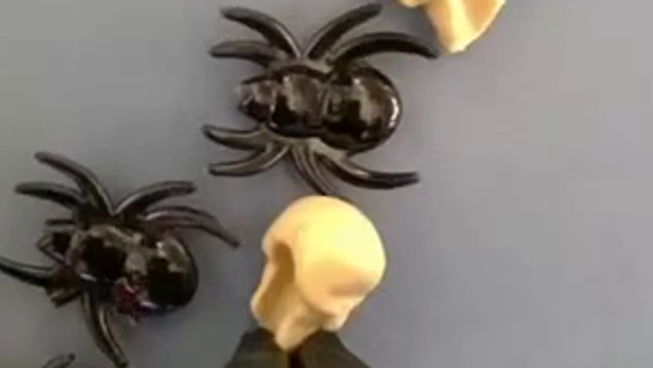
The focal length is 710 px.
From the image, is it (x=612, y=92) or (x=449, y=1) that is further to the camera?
(x=612, y=92)

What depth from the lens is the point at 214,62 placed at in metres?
0.105

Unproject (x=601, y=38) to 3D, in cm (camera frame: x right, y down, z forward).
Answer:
(4.2, -2.2, 12.1)

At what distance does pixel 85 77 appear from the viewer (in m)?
0.100

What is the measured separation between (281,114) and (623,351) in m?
0.074

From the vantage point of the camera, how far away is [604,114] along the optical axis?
122mm

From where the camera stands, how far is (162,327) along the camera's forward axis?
0.105 m

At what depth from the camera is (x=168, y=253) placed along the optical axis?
0.099 m

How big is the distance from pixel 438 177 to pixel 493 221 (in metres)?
0.012

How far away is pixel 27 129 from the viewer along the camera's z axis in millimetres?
98

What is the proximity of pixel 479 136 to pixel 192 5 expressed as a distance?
0.160 feet

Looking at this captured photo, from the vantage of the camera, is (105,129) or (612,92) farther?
(612,92)

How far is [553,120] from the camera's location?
12.0 cm

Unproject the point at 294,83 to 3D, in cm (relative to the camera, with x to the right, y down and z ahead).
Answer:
(-0.5, -1.4, 10.3)

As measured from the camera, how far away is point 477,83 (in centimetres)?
11.6

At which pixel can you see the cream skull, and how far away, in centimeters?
[286, 327], 10.0 centimeters

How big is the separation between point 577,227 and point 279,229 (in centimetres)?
5.2
